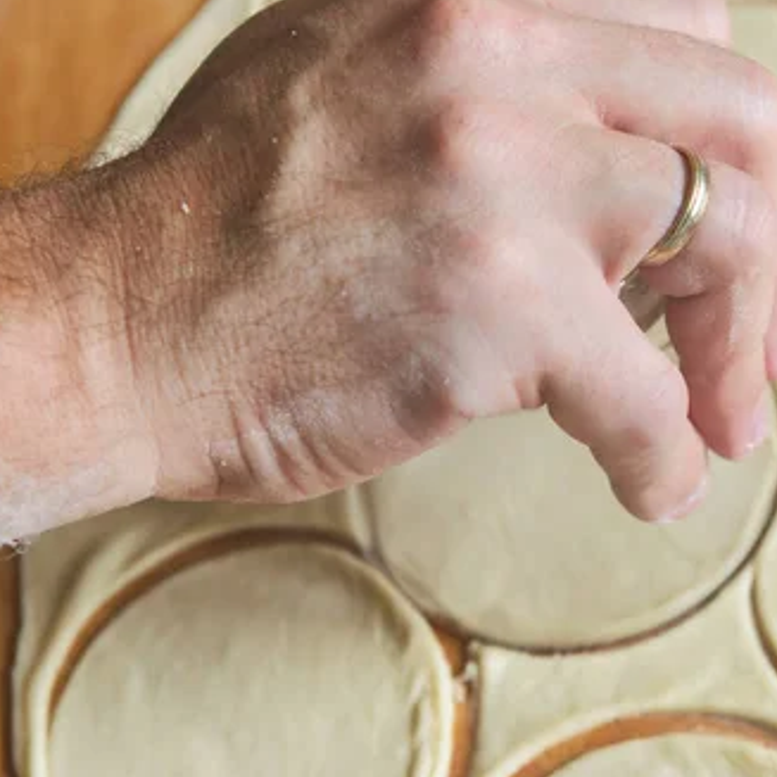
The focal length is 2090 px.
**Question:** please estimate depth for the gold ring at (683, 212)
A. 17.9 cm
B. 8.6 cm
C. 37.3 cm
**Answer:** C

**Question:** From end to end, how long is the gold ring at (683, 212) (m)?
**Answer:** 0.020 m

